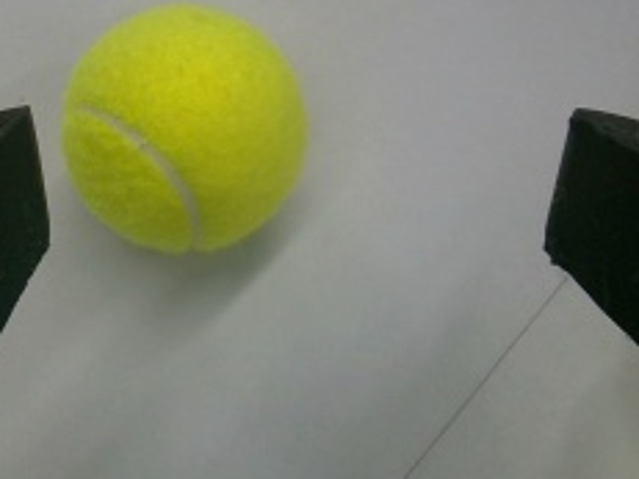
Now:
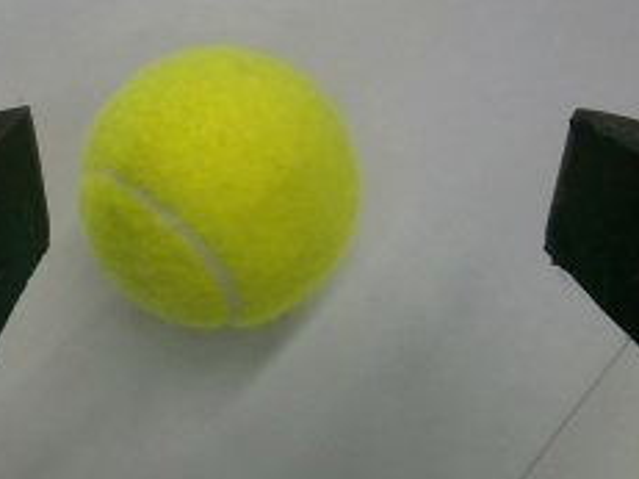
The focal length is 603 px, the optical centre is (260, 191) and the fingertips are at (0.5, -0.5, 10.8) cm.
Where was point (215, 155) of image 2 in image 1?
[174, 84]
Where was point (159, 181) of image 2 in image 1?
[127, 108]
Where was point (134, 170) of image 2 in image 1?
[107, 101]
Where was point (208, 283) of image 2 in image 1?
[172, 197]
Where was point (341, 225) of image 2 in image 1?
[290, 151]
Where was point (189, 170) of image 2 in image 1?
[152, 97]
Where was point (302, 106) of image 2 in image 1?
[251, 47]
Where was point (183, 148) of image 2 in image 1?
[148, 80]
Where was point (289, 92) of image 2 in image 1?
[240, 37]
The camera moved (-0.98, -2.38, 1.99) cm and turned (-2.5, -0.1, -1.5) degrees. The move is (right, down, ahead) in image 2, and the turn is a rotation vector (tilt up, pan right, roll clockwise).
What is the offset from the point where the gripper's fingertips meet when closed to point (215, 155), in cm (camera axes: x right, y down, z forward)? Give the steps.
In image 1: (174, 84)
Lens distortion: small
Without the rotation = (174, 84) rotated by (2.5, 0.1, 1.5) degrees = (178, 54)
Parallax in y = 54 - 155 = -101 px
Pixels from centre = 54 - 191 = -137 px
Depth = (focal length * move down - pixels from centre * move ahead) / parallax = (603 * (-2.38) - (-137) * 1.99) / (-101) = (-1435.14 - (-272.63)) / (-101) = -1162.51 / (-101) = 11.5 cm
Right of the camera = (x - centre x) * depth / focal length = (215 - 260) * 11.5 / 603 = -0.9 cm
Down from the camera = (y - centre y) * depth / focal length = (155 - 191) * 11.5 / 603 = -0.7 cm
From the fingertips = (right, down, depth) - fingertips = (-0.9, -0.7, 11.5) - (0.5, -0.5, 10.8) = (-1.4, -0.2, 0.7) cm
Is that point where the fingertips would close? maybe
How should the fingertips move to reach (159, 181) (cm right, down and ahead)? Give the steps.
In image 1: (127, 108)
Lens distortion: small
Without the rotation = (127, 108) rotated by (2.5, 0.1, 1.5) degrees = (130, 78)
Parallax in y = 78 - 181 = -103 px
Pixels from centre = 78 - 191 = -113 px
Depth = (focal length * move down - pixels from centre * move ahead) / parallax = (603 * (-2.38) - (-113) * 1.99) / (-103) = (-1435.14 - (-224.87)) / (-103) = -1210.27 / (-103) = 11.8 cm
Right of the camera = (x - centre x) * depth / focal length = (159 - 260) * 11.8 / 603 = -2.0 cm
Down from the camera = (y - centre y) * depth / focal length = (181 - 191) * 11.8 / 603 = -0.2 cm
From the fingertips = (right, down, depth) - fingertips = (-2.0, -0.2, 11.8) - (0.5, -0.5, 10.8) = (-2.5, 0.3, 1.0) cm
Is that point where the fingertips would close? maybe
